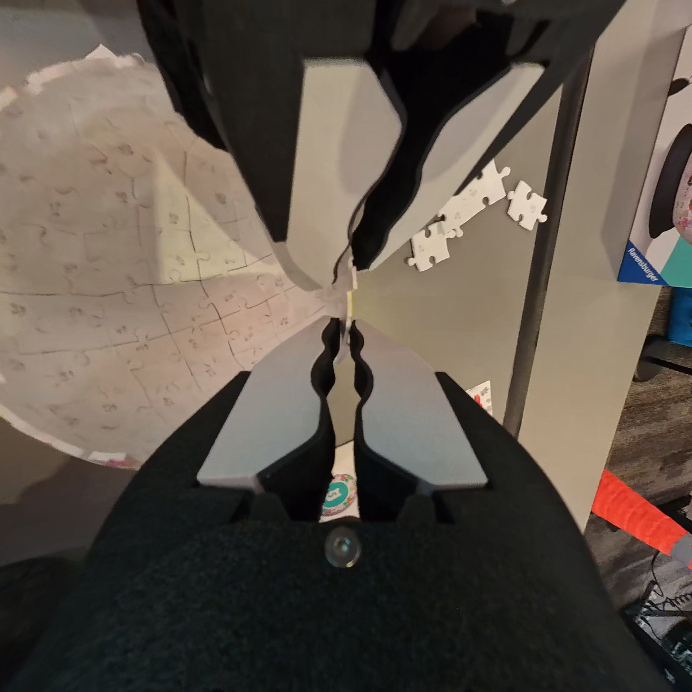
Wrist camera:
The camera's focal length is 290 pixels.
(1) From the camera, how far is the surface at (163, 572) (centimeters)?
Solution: 4.6cm.
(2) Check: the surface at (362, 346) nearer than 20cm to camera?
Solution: Yes.
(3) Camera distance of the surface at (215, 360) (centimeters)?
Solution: 16.6cm.
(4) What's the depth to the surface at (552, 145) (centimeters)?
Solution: 21.9cm.
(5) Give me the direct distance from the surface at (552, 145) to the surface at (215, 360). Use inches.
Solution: 11.2in.
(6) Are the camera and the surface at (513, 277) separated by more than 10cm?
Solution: Yes.
